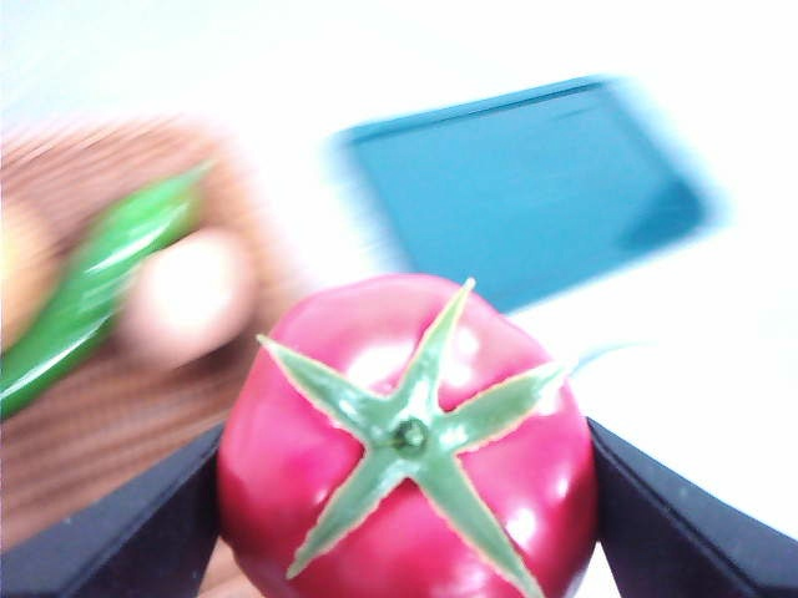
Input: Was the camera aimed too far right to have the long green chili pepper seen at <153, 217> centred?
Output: Yes.
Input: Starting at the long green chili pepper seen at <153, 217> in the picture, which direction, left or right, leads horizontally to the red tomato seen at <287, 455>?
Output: Right.
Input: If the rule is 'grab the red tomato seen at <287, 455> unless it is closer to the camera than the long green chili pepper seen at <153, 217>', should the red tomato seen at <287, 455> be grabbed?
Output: No.
